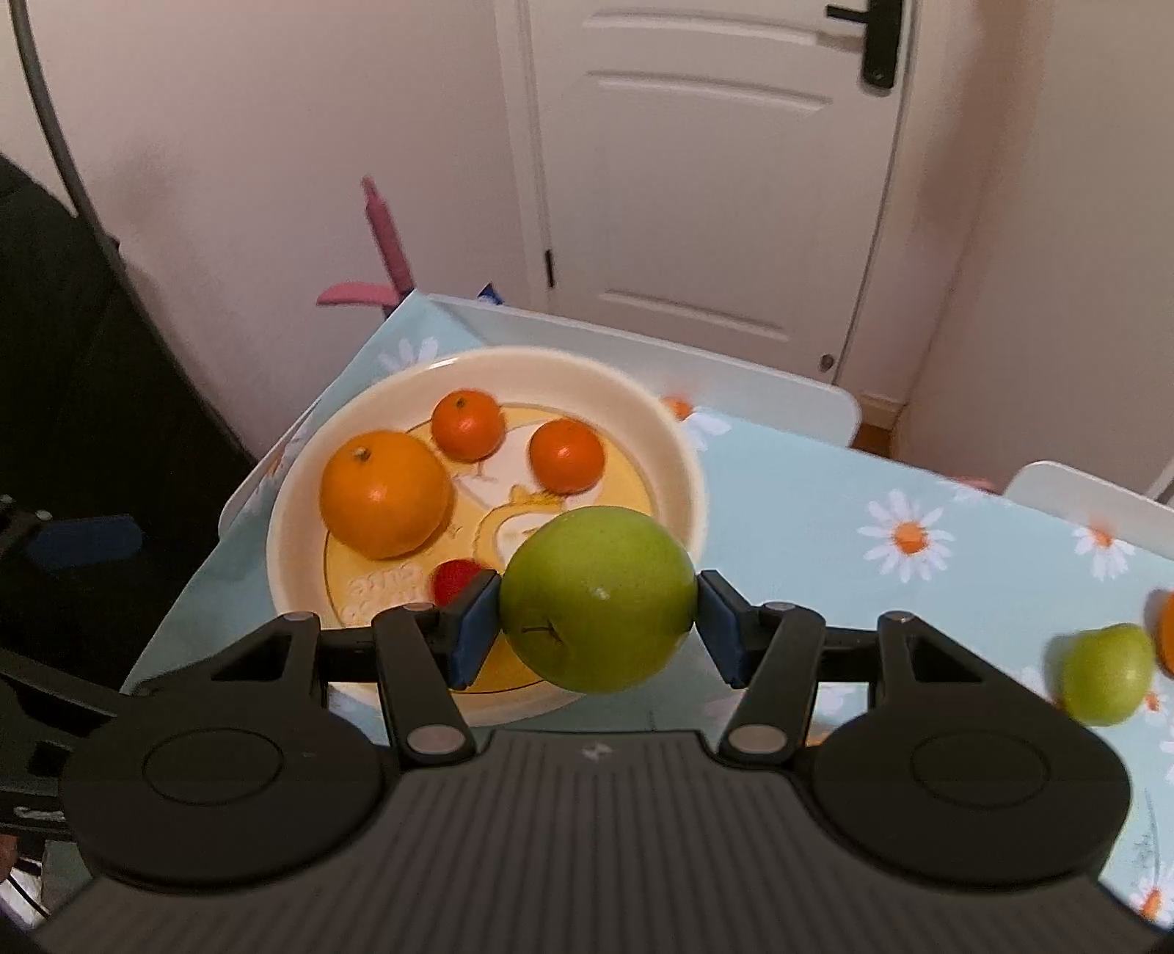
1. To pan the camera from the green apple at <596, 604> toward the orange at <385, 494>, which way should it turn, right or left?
Left
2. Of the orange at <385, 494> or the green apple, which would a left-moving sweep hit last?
The orange
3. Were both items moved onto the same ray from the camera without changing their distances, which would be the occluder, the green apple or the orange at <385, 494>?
The green apple
